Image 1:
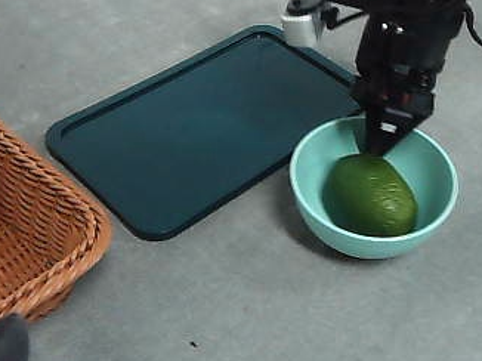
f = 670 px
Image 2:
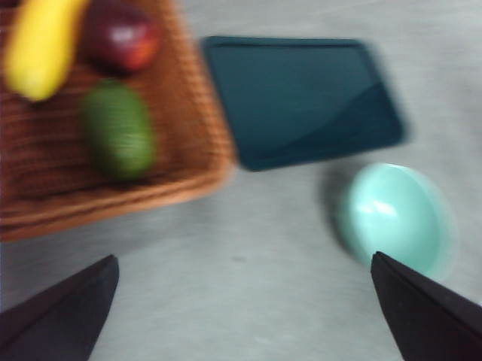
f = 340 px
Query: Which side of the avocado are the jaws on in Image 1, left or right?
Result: left
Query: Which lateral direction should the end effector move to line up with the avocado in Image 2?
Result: left
